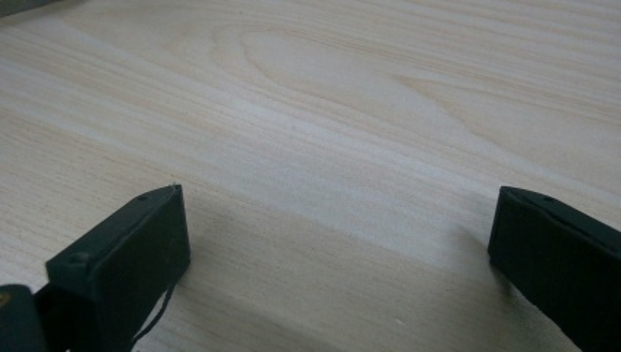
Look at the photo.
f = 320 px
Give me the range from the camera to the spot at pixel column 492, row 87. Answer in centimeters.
13.0
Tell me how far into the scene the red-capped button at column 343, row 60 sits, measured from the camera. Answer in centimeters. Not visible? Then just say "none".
none
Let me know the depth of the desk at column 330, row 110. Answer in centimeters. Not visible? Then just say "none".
12.4
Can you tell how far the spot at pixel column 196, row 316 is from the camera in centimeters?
9.0
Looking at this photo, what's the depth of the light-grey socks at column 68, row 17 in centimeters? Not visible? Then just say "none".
none
